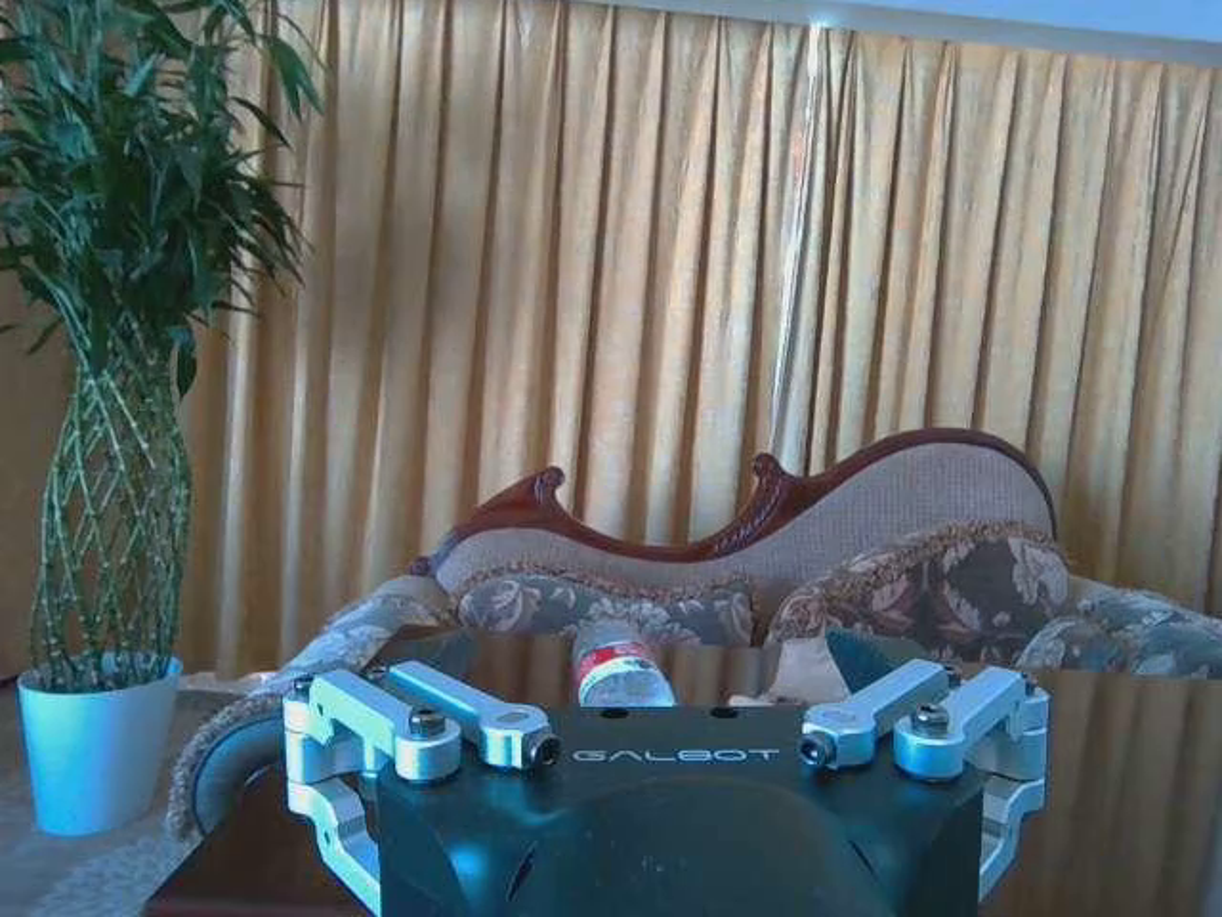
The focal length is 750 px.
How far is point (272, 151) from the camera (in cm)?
236.9
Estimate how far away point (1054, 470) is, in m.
2.579
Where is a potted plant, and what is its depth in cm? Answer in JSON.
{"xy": [142, 220], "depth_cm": 164.3}
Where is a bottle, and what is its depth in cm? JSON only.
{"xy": [617, 673], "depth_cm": 54.6}
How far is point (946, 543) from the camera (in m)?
1.739
